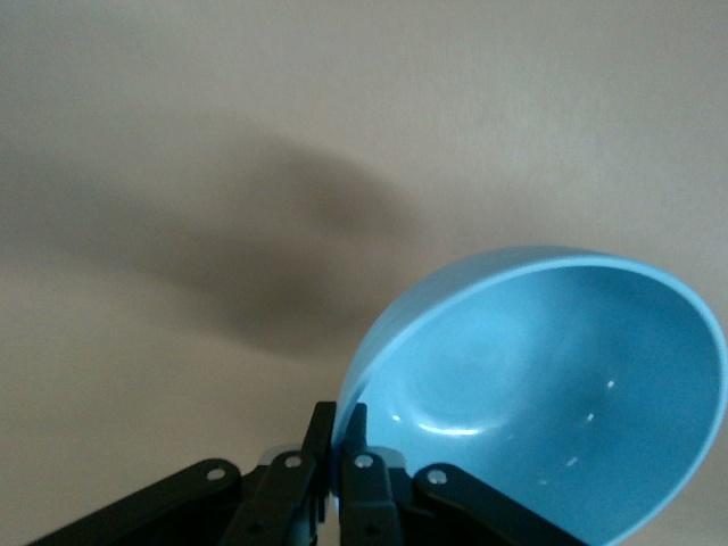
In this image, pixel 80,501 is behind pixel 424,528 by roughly 23 centimeters.
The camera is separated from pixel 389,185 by 27 centimeters.
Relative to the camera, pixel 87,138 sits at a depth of 24 centimeters.
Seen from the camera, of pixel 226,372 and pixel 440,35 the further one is pixel 226,372.
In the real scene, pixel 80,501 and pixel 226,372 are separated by 16 centimeters, point to point.
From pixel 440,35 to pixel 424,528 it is 24 centimeters.
